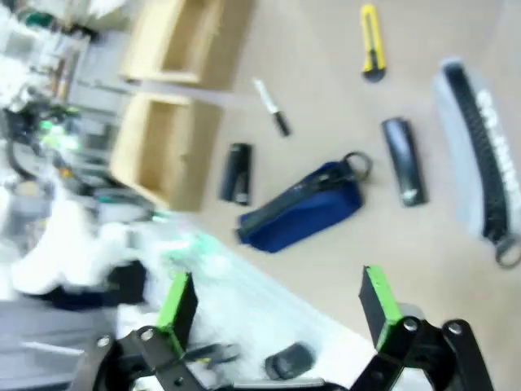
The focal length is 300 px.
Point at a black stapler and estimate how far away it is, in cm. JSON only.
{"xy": [238, 173], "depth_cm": 54.9}
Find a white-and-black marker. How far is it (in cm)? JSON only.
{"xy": [271, 108], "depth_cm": 53.5}
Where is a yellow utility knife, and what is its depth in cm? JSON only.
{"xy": [371, 41], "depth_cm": 40.3}
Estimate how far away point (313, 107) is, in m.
0.48
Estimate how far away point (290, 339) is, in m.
0.67
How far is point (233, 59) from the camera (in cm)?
58.4
